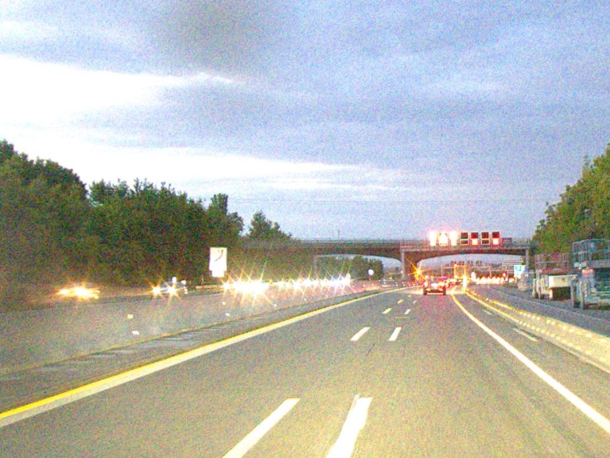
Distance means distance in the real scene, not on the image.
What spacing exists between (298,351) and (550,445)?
465 inches

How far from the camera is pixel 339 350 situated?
69.0 ft

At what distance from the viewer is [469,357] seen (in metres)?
19.4

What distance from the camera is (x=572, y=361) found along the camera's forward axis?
18.3m

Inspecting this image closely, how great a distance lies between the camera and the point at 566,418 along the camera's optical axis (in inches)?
439

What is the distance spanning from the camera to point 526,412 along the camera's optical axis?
1151cm

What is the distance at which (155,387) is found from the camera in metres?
14.4

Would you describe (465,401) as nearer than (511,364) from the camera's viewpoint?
Yes

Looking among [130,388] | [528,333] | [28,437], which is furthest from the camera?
[528,333]

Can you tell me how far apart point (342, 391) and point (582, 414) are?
11.6 feet

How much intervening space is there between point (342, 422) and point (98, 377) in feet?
18.5

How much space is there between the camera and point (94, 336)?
794 inches

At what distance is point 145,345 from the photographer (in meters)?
21.6

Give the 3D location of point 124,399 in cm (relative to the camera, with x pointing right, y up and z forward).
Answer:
(-214, -195, 1298)

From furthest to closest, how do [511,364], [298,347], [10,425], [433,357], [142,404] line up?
1. [298,347]
2. [433,357]
3. [511,364]
4. [142,404]
5. [10,425]

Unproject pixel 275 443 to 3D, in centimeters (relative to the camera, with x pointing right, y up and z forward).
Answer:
(-27, -185, 962)

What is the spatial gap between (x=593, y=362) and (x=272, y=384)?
6.51 meters

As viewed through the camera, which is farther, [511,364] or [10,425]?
[511,364]

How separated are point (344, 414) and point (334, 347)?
10479 mm

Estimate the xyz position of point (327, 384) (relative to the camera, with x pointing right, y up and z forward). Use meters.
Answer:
(0.32, -2.06, 14.78)

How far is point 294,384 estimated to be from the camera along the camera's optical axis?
48.5ft

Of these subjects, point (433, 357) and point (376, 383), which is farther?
point (433, 357)

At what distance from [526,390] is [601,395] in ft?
3.44
